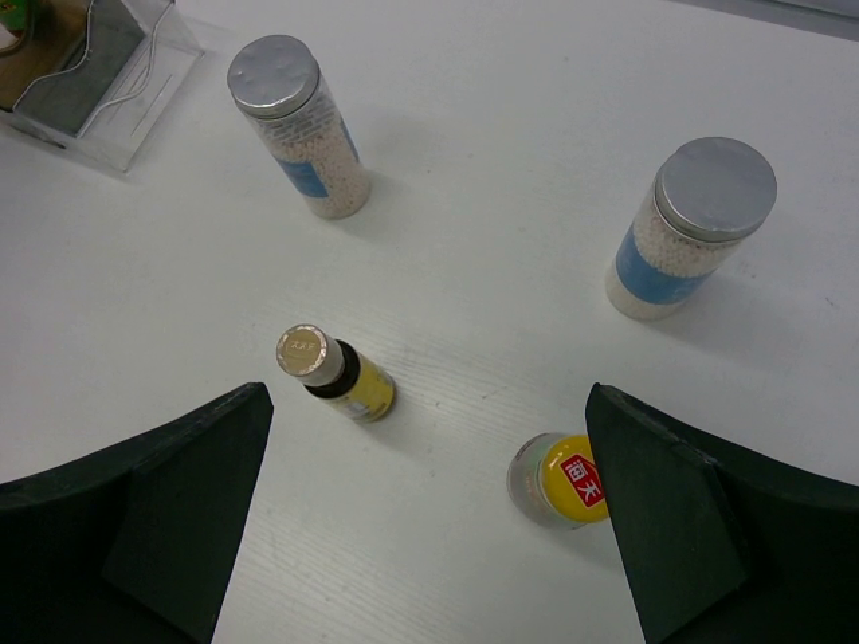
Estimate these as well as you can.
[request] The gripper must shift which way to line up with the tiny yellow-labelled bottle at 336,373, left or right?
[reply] For the tiny yellow-labelled bottle at 336,373, it's left.
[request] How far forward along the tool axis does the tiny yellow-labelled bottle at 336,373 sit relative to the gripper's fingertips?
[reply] 3.3 in in the pointing direction.
